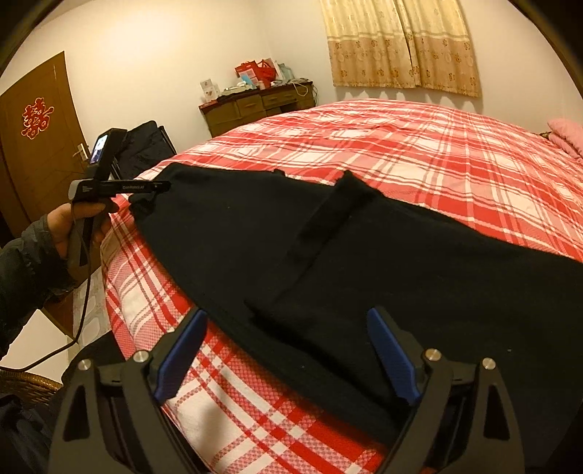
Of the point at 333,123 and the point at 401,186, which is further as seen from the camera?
the point at 333,123

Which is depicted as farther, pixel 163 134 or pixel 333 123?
pixel 163 134

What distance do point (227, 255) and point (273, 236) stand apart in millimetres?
42

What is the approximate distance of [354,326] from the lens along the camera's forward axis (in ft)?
0.354

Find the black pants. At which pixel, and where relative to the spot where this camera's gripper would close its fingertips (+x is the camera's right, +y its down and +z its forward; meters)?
(364, 263), offset (0.048, -0.028, 0.001)

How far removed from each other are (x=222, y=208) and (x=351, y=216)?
144 mm

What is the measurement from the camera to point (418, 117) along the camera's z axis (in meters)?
0.513

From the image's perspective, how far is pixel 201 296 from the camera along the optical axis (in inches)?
6.36

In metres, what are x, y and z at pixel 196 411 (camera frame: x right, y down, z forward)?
(-0.055, 0.102, 0.106)

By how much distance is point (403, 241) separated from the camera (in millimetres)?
128

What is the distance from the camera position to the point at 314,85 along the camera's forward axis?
6.814 feet

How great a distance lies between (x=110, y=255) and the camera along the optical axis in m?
0.271

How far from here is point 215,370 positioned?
12.6 cm

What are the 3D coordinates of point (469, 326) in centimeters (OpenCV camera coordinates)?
(9.9, 4.1, 8.3)

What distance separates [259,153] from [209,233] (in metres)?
0.258

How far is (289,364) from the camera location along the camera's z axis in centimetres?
10.8

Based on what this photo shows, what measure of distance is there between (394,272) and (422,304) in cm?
2.6

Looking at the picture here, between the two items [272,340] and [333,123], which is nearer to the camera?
[272,340]

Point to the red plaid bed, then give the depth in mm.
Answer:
(419, 146), 304 mm
